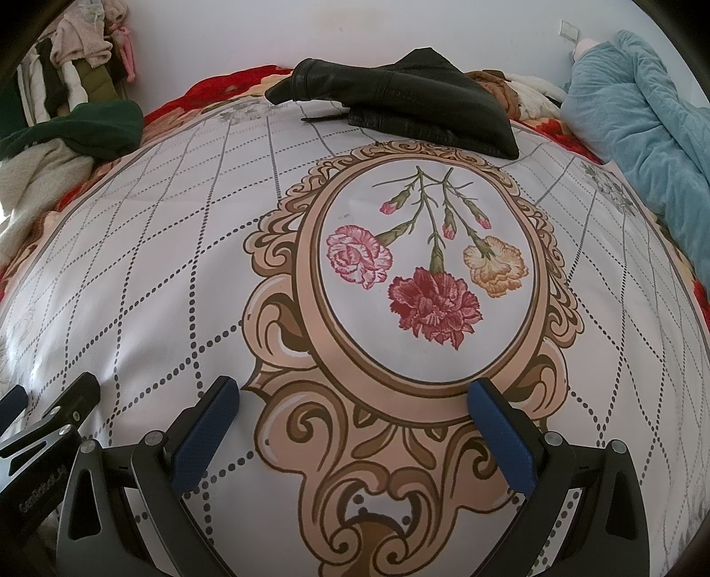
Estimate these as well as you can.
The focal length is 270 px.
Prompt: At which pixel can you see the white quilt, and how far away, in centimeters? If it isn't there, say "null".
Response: 155,266, 15.1 centimeters

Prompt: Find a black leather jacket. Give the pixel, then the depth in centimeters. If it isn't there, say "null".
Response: 400,102, 29.3 centimeters

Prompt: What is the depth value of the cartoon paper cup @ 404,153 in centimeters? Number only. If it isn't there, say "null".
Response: null

